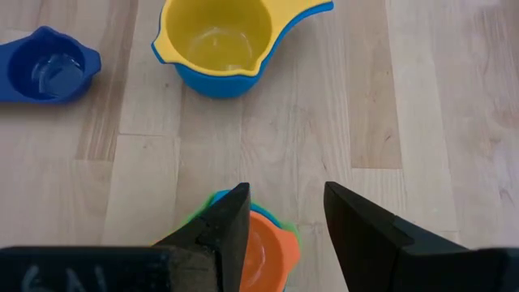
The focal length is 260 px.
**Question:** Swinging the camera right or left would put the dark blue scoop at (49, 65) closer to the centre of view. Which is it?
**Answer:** left

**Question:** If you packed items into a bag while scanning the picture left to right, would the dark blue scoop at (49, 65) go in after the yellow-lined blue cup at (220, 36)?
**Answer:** no

